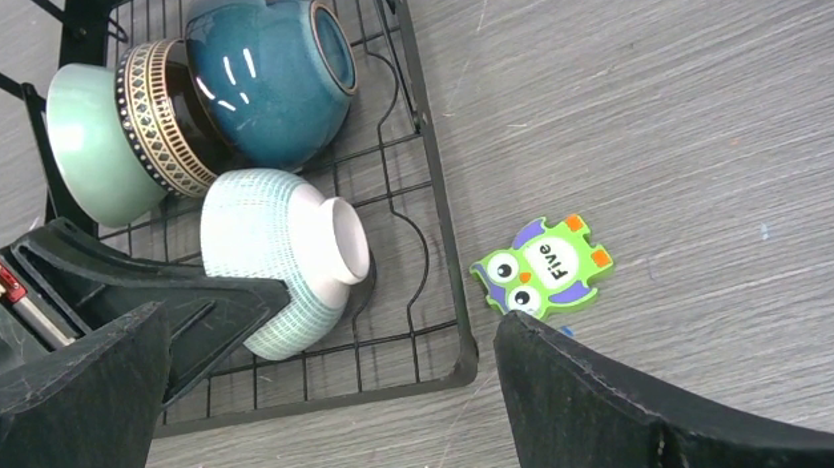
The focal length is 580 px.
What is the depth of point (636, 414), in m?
0.08
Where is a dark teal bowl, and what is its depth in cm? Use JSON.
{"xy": [273, 69], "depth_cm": 32.2}
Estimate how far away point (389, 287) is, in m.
0.37
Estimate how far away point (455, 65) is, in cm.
40.5
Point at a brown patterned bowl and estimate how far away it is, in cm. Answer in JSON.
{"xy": [182, 152], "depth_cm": 35.9}
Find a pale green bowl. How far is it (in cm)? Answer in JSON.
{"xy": [116, 193], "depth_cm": 38.4}
